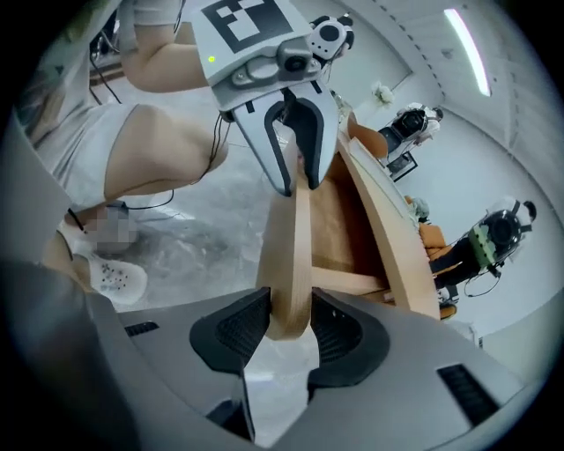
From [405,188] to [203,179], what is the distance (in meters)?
3.231

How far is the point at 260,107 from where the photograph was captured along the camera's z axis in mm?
97

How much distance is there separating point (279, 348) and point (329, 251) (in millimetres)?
446

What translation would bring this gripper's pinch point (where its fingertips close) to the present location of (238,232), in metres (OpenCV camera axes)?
(-0.197, -0.019, 0.421)

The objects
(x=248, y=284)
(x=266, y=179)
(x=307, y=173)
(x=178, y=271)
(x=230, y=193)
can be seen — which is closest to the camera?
(x=307, y=173)

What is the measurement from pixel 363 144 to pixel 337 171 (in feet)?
0.627

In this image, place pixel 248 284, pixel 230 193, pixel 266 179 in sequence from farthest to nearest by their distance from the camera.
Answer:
pixel 266 179 > pixel 230 193 > pixel 248 284

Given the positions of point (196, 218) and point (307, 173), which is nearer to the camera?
point (307, 173)

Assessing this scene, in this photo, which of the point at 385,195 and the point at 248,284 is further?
the point at 248,284

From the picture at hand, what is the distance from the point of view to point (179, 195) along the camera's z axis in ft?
1.491

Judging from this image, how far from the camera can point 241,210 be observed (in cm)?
58.2

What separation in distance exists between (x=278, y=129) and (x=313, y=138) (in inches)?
60.99

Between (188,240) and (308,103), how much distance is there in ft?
1.677

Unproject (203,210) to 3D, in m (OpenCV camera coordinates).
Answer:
(-0.345, -0.060, 0.486)

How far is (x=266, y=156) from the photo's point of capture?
0.118 meters

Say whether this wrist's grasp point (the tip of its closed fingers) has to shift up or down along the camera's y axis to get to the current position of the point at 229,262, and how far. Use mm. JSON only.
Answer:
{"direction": "down", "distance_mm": 87}

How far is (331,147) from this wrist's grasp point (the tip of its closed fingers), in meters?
0.145

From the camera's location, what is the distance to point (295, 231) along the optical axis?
118 mm

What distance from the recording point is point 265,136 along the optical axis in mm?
109

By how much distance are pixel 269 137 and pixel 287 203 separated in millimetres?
68

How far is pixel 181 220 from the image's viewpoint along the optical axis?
16.57 inches

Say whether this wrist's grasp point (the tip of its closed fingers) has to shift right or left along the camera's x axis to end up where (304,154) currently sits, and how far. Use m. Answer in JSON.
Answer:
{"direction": "right", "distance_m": 0.027}

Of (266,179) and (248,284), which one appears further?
(266,179)

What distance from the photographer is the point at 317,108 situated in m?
0.105

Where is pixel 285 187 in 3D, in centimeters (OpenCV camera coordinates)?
(-0.3, -3.9, 13.5)

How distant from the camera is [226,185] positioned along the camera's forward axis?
1.971 feet

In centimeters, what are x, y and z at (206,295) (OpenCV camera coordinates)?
(-26.2, 22.9, 36.0)
